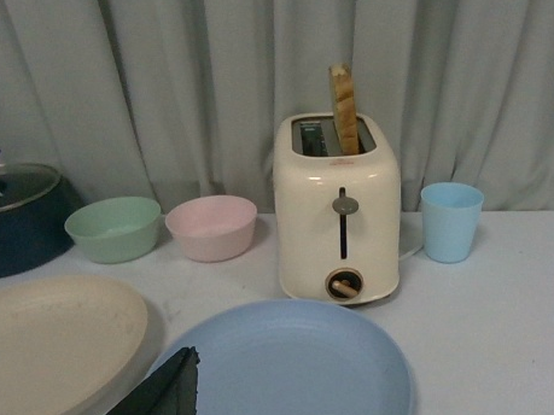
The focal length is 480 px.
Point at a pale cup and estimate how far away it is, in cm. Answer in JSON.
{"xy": [452, 220], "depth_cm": 58.1}
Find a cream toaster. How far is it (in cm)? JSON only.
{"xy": [337, 224], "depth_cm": 47.3}
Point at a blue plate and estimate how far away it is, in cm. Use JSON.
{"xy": [292, 399], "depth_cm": 42.0}
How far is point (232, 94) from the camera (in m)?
0.613
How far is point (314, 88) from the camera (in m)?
0.608
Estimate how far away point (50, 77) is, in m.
0.604
